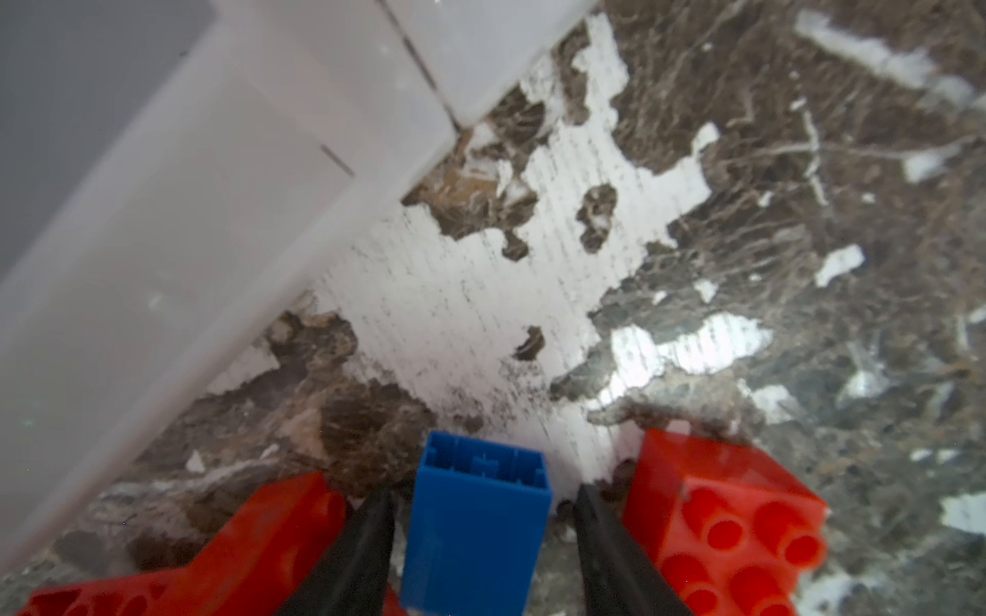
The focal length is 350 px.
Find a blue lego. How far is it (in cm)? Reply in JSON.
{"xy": [480, 507], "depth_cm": 8.0}
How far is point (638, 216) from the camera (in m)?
0.081
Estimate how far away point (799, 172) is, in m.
0.078
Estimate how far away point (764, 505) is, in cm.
7.3
